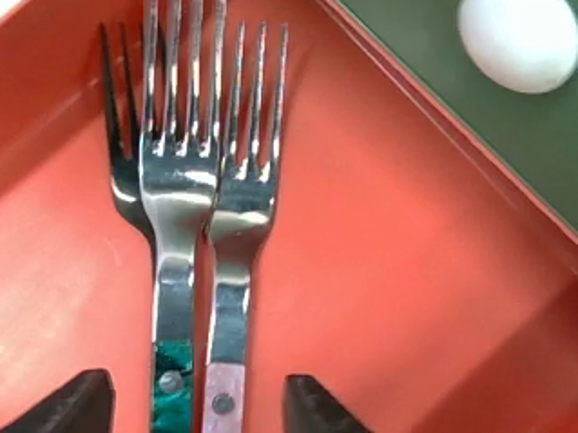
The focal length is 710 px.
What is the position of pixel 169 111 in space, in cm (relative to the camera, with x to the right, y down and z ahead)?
(-3.6, -3.1, 21.2)

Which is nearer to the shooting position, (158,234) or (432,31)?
(432,31)

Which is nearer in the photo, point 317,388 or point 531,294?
point 317,388

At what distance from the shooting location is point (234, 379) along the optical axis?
19.9 centimetres

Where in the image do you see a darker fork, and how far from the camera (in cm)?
[127, 187], 21.0 cm

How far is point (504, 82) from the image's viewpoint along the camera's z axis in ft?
0.42

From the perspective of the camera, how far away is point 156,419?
193 millimetres

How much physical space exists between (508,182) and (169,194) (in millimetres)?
102

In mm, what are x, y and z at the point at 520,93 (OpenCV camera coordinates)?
(42, -22, 137)

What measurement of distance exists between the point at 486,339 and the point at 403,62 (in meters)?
0.10

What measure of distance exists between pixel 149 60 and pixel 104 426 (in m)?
0.11

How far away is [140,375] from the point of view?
0.20 metres

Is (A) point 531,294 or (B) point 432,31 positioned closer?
(B) point 432,31

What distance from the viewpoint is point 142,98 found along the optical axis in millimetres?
215

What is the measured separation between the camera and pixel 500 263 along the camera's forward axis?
0.736 ft

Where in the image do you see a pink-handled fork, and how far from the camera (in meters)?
[227, 350], 0.201 meters

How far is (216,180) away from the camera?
0.695ft

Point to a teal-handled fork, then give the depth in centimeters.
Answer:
[173, 314], 19.9 centimeters

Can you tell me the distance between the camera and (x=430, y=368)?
216mm

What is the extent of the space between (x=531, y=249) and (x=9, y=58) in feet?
0.53
